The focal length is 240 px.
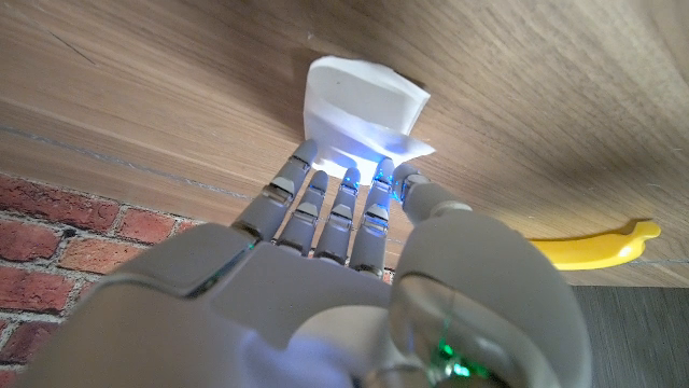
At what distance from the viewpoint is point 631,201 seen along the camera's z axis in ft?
0.684

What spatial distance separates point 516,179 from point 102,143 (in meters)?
0.420

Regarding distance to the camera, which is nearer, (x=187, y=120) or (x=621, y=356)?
(x=187, y=120)

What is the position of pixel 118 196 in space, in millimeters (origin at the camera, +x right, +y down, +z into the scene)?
(-438, -10, 457)

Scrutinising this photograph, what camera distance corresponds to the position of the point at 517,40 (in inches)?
4.16

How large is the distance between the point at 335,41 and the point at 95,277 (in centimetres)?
60.6

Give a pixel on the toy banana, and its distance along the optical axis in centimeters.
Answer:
(587, 247), 28.7 centimeters

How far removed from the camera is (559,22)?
9.7 centimetres

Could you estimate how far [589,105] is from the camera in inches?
5.09

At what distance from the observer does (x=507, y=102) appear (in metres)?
0.136

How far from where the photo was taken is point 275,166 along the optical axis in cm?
25.2

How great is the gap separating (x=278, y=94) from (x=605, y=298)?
207.7 centimetres

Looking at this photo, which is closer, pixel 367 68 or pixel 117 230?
pixel 367 68

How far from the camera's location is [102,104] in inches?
7.68

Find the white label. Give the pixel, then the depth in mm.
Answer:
[361, 102], 133 mm

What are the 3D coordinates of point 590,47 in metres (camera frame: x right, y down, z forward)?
(0.105, -0.062, 0.104)

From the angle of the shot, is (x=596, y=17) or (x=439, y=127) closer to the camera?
(x=596, y=17)

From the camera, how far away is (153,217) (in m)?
0.510

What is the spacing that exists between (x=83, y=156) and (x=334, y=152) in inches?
14.15
